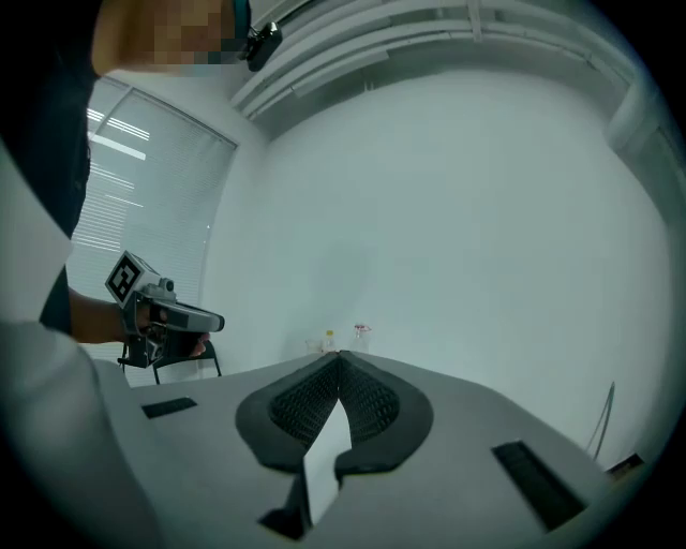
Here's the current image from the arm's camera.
| pixel (198, 245) farther than pixel (332, 267) by | 0.175 m. |
| camera range to pixel (345, 173) | 0.859 m. |
| farther from viewpoint pixel (382, 282) vs pixel (227, 356) | Pixel (227, 356). |
| measured distance pixel (428, 187) to pixel (198, 245) | 1.530 m. |
| pixel (382, 199) range from camera | 0.733 m. |
| pixel (428, 187) distance to camera | 0.634 m. |
| Euclidean distance pixel (332, 267) to pixel (345, 173) | 0.560 m. |
